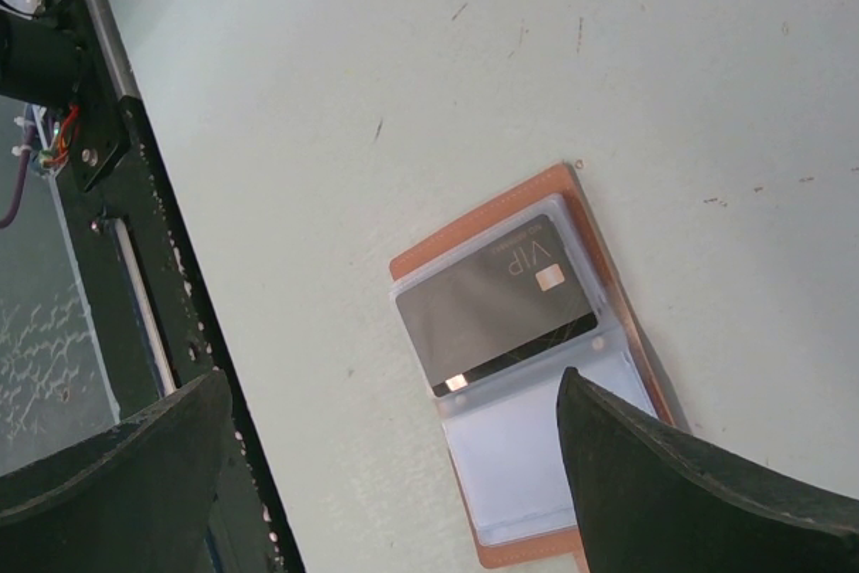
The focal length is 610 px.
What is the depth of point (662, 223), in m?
0.25
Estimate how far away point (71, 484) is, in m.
0.08
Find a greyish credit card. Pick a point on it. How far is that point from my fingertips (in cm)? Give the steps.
Where the fingertips would meet: at (391, 387), depth ≈ 14.9 cm
Greyish credit card: at (499, 309), depth ≈ 27.4 cm
Ahead = object depth - fingertip depth = 27.4 - 14.9 = 12.5 cm
Right of the fingertips ≈ 4.7 cm
Down from the fingertips ≈ -2.0 cm
Straight-line distance = √(ahead² + right² + down²) = √(12.5² + 4.7² + (-2.0)²) = 13.5 cm
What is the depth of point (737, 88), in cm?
23.3
